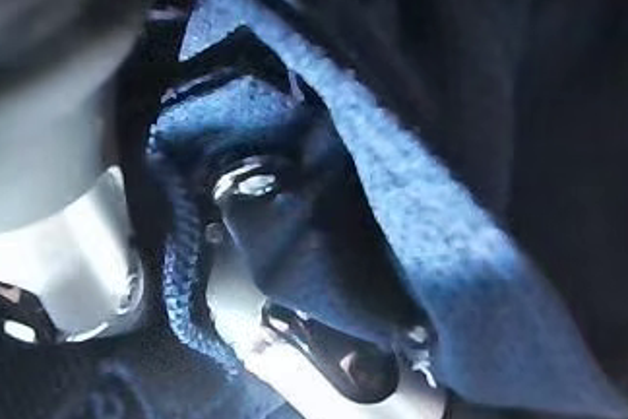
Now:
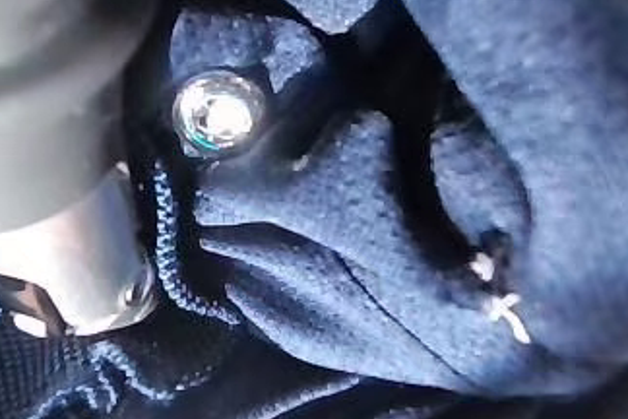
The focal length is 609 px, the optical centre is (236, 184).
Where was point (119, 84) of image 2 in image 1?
on the gripper
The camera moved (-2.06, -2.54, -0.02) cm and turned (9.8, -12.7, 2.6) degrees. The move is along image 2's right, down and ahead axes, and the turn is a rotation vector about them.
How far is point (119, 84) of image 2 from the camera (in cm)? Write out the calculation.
Same point in image 1: it moves with the camera, so can't triangulate
Depth ≈ 7.3 cm
